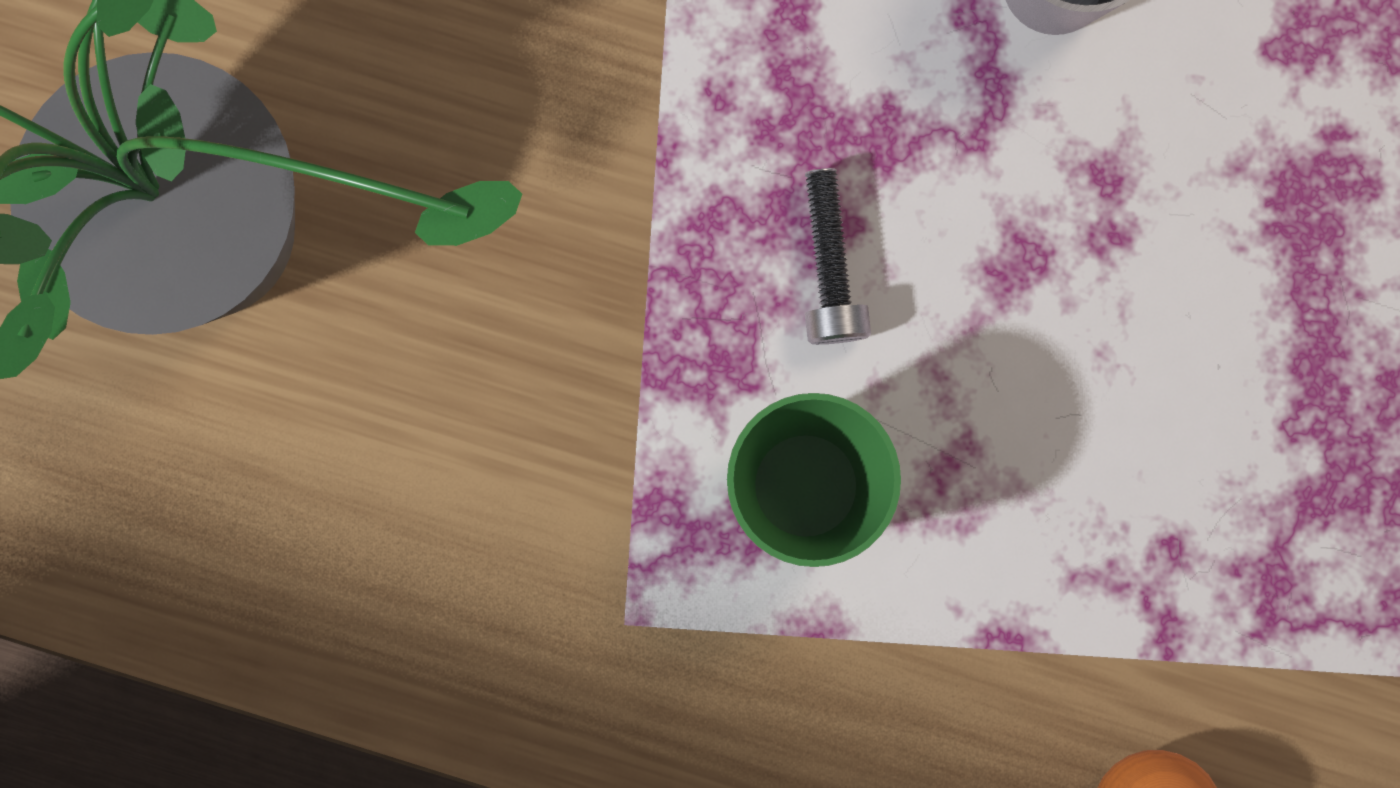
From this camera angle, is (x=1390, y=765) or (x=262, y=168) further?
(x=1390, y=765)

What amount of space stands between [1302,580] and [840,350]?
0.25 metres

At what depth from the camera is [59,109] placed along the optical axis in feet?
3.43

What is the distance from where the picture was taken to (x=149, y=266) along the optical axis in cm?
104.1

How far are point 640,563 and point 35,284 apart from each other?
341 mm

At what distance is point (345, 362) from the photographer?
1150 millimetres

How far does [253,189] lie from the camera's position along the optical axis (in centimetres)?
104.4

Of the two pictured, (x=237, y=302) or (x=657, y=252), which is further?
(x=657, y=252)

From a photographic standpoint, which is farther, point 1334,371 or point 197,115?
point 1334,371

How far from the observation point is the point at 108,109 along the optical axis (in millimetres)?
965

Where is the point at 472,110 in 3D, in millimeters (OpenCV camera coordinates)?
(-110, -137, 1159)

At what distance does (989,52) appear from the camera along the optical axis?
1.16 m

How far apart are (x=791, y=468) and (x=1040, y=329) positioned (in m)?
0.14

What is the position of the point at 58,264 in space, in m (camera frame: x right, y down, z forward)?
(-0.252, -0.051, 0.940)

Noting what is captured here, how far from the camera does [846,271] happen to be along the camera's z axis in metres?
1.14

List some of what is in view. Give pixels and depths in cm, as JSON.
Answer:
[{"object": "cup", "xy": [813, 479], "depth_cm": 114.2}]

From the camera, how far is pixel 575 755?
3.730ft

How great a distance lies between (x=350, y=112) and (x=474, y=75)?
63 millimetres
